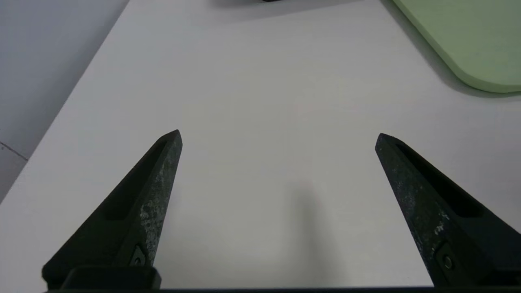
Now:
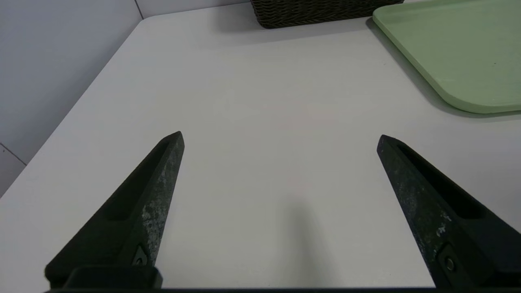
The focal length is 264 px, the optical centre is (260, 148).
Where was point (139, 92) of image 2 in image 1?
[134, 79]
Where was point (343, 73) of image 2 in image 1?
[348, 51]
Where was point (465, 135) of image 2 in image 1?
[480, 118]
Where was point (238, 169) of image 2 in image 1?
[239, 162]
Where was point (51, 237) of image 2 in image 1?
[56, 237]
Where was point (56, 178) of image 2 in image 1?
[56, 175]
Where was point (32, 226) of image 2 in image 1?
[36, 225]
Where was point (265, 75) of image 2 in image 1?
[265, 56]
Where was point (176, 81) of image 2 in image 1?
[172, 66]
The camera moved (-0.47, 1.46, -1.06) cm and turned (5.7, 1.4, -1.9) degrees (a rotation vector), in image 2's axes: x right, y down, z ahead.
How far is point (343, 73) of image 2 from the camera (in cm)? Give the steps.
Same point in image 1: (348, 51)
Lens distortion: small
Corrected for the turn = (348, 51) rotated by (-5.7, -1.4, 1.9) degrees = (341, 83)
Parallax in y = 83 − 73 = 10 px
Pixels from centre = 83 − 148 = -65 px
Depth = (focal length × move down − pixels from centre × move ahead) / parallax = (264 × 1.46 − (-65) × (-1.06)) / 10 = (385.44 − 68.9) / 10 = 316.54 / 10 = 31.7 cm
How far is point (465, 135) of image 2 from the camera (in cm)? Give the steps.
Same point in image 1: (480, 118)
Lens distortion: small
Corrected for the turn = (480, 118) rotated by (-5.7, -1.4, 1.9) degrees = (469, 152)
Parallax in y = 152 − 135 = 17 px
Pixels from centre = 152 − 148 = 4 px
Depth = (focal length × move down − pixels from centre × move ahead) / parallax = (264 × 1.46 − 4 × (-1.06)) / 17 = (385.44 − (-4.24)) / 17 = 389.68 / 17 = 22.9 cm
